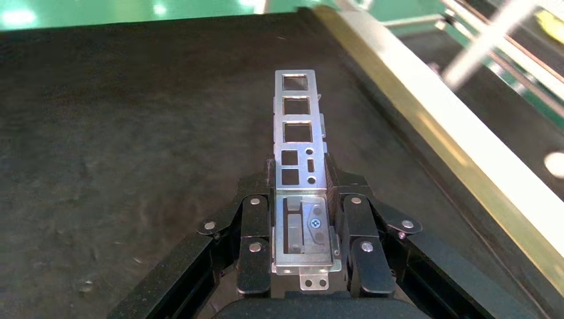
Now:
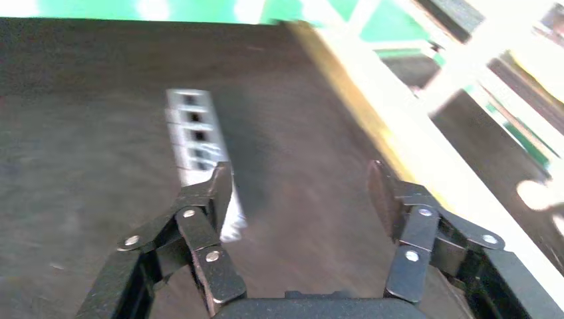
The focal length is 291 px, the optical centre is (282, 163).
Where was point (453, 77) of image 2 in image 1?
[477, 49]
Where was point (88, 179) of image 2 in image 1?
[150, 178]
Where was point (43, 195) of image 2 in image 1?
[114, 196]
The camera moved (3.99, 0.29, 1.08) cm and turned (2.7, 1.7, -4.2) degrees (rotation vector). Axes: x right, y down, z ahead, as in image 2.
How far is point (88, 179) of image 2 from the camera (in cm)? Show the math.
Same point in image 1: (150, 178)
Lens distortion: small
Without the rotation = (150, 178) rotated by (-2.7, -1.7, 4.2) degrees = (138, 182)
Disparity in x = 138 - 88 = 50 px
Pixels from centre = 138 - 282 = -144 px
Depth = (focal length * move right - pixels from centre * move ahead) / disparity = (291 * 3.99 - (-144) * 1.08) / 50 = (1161.09 - (-155.52)) / 50 = 1316.61 / 50 = 26.3 cm
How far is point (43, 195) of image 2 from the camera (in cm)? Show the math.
Same point in image 1: (114, 196)
Lens distortion: small
Without the rotation = (114, 196) rotated by (-2.7, -1.7, 4.2) degrees = (99, 198)
Disparity in x = 99 - 43 = 56 px
Pixels from centre = 99 - 282 = -183 px
Depth = (focal length * move right - pixels from centre * move ahead) / disparity = (291 * 3.99 - (-183) * 1.08) / 56 = (1161.09 - (-197.64)) / 56 = 1358.73 / 56 = 24.3 cm
